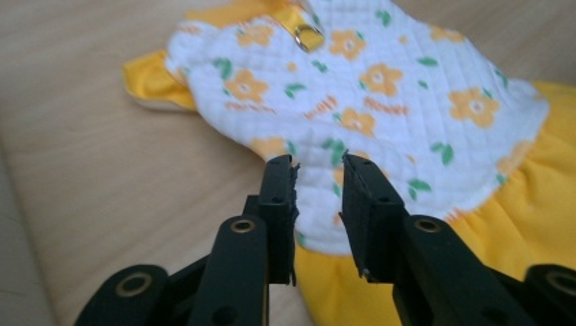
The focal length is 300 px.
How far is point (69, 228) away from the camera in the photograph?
6.82 inches

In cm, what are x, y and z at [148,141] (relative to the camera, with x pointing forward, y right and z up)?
(20.5, -9.7, 1.5)

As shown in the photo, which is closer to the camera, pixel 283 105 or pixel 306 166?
pixel 306 166

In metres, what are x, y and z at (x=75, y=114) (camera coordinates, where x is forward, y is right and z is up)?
(0.219, -0.159, 0.036)

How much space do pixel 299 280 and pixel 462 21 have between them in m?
0.278

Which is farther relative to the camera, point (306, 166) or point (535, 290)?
point (306, 166)

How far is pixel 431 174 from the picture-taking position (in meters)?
0.181

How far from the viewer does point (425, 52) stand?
230 millimetres

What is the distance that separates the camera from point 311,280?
15.4 centimetres

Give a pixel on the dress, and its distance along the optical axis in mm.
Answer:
(379, 82), 220 mm

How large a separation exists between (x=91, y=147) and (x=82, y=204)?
4.4 centimetres

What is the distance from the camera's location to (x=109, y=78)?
0.783 feet

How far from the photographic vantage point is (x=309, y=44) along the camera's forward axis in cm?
23.5

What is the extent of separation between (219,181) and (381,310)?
11.7 centimetres

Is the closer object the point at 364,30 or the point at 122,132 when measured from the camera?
the point at 122,132

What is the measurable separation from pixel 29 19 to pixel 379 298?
38.1 cm

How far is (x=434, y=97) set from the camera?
0.210 metres

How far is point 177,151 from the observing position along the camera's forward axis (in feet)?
0.660
